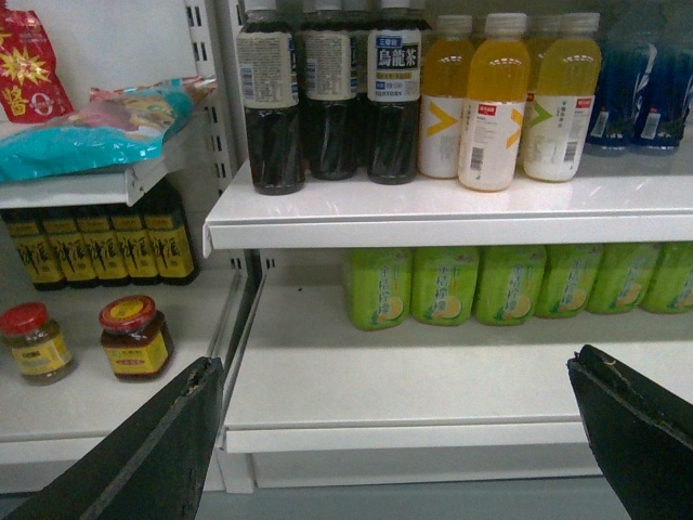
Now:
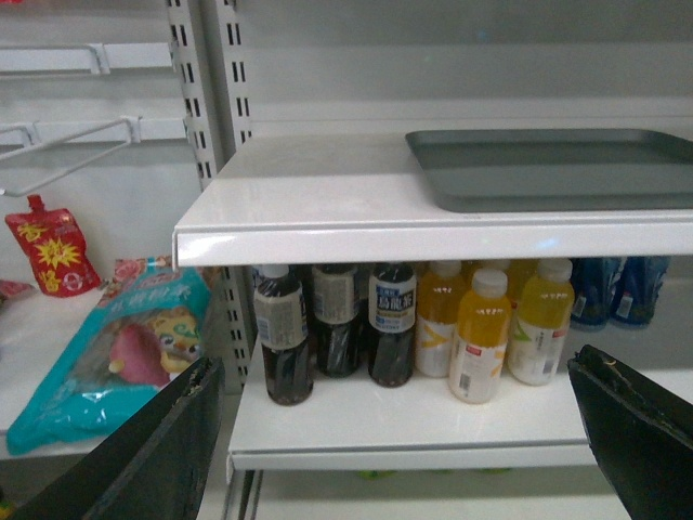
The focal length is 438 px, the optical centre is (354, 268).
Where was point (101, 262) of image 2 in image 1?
[74, 92]
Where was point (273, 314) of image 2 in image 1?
[258, 55]
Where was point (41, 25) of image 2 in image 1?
out of view
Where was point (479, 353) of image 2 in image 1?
[493, 112]
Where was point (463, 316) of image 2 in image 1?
[475, 71]
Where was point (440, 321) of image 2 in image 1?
[448, 94]
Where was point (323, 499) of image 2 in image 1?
[317, 349]
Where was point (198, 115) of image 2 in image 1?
out of view
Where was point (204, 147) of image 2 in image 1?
out of view
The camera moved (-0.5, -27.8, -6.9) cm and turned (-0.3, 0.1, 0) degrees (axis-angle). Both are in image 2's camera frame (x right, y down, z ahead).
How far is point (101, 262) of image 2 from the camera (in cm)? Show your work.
In image 1: (74, 92)
Lens distortion: small
Without the rotation = (74, 92) rotated by (0.3, -0.1, 0) degrees = (72, 89)
Disparity in y = 89 - 262 = -173 px
Pixels from centre = 89 - 268 = -179 px
Depth = (focal length * move down - pixels from centre * move ahead) / disparity = (438 * (-27.8) - (-179) * (-6.9)) / (-173) = (-12176.4 - 1235.1) / (-173) = -13411.5 / (-173) = 77.5 cm
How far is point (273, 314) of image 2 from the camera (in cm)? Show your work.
In image 1: (258, 55)
Lens distortion: small
Without the rotation = (258, 55) rotated by (0.3, -0.1, 0) degrees = (257, 52)
Disparity in y = 52 - 314 = -262 px
Pixels from centre = 52 - 268 = -216 px
Depth = (focal length * move down - pixels from centre * move ahead) / disparity = (438 * (-27.8) - (-216) * (-6.9)) / (-262) = (-12176.4 - 1490.4) / (-262) = -13666.8 / (-262) = 52.2 cm
